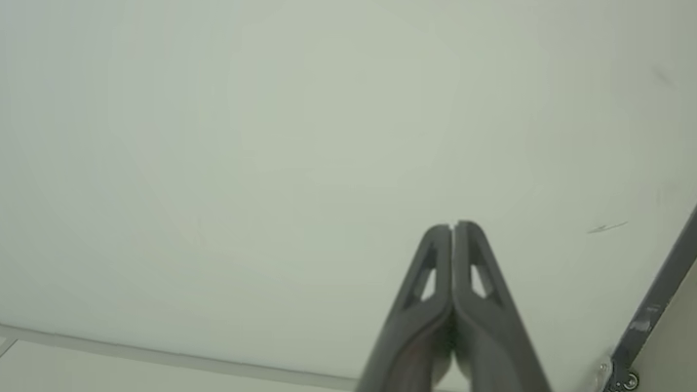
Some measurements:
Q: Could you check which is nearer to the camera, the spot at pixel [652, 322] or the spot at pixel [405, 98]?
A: spot at pixel [405, 98]
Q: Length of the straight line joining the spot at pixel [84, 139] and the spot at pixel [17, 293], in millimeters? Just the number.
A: 444
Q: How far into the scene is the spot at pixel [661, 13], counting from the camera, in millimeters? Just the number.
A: 602
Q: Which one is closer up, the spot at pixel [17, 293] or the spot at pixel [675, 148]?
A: spot at pixel [675, 148]
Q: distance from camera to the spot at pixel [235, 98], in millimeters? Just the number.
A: 765
